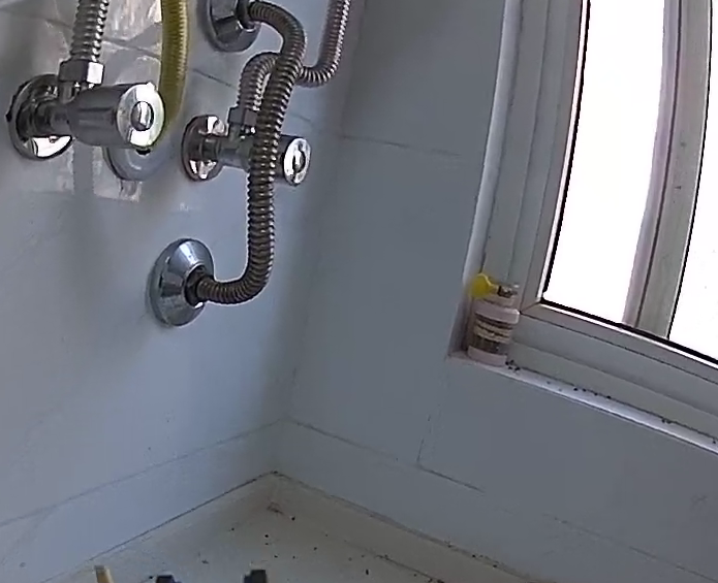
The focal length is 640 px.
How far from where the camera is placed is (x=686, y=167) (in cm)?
62.3

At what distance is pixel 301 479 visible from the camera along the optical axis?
2.178 feet

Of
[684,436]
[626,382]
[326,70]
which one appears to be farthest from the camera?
[626,382]

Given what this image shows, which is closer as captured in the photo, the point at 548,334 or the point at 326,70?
the point at 326,70

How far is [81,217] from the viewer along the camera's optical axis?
34.9 centimetres

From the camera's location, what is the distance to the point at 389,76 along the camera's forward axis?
2.042 ft

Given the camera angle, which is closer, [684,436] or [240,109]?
[240,109]

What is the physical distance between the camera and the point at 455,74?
598mm

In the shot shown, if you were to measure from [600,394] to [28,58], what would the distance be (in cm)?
56.4

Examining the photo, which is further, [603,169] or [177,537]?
[603,169]

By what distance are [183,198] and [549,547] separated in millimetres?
456

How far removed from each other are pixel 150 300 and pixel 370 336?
26.4 cm

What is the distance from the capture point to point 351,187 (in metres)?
0.639

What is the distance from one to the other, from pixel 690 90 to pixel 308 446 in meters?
0.591

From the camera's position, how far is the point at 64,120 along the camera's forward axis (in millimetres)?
288

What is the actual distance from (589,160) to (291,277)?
34.8 centimetres

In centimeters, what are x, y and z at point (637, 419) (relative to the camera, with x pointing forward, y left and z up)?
(54.5, -26.4, -10.2)

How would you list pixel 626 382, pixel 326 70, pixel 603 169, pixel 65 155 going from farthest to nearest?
pixel 603 169 → pixel 626 382 → pixel 326 70 → pixel 65 155

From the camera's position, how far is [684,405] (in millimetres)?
575

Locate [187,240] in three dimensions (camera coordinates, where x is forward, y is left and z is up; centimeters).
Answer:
(44.4, 12.1, 3.8)

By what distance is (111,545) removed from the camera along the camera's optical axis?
43.4 centimetres

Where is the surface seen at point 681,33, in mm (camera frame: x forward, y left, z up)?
(613, -374, 309)

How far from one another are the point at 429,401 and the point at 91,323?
0.347 meters
